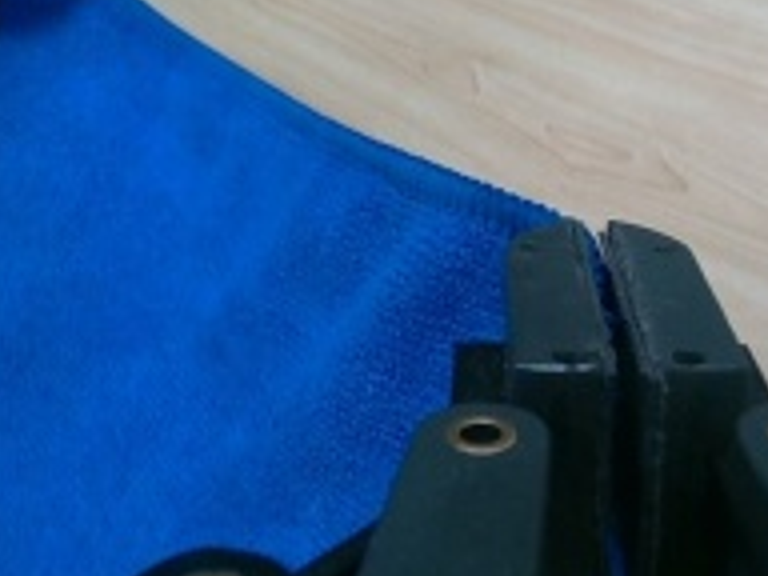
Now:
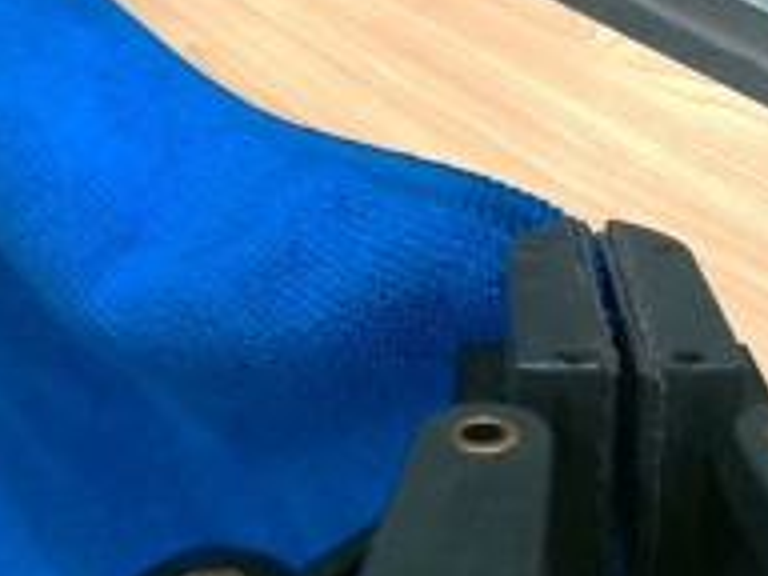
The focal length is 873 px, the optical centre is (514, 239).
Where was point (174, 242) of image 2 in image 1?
moved
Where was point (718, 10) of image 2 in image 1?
out of view
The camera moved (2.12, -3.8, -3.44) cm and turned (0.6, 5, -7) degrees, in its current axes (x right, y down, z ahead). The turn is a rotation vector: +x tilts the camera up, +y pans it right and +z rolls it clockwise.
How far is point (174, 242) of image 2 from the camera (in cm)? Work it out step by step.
Match in image 1: it moved, so can't triangulate
Depth by eye ≈ 16.2 cm
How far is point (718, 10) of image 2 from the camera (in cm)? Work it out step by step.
Match in image 1: out of view, so can't triangulate
Depth by eye ≈ 161.9 cm
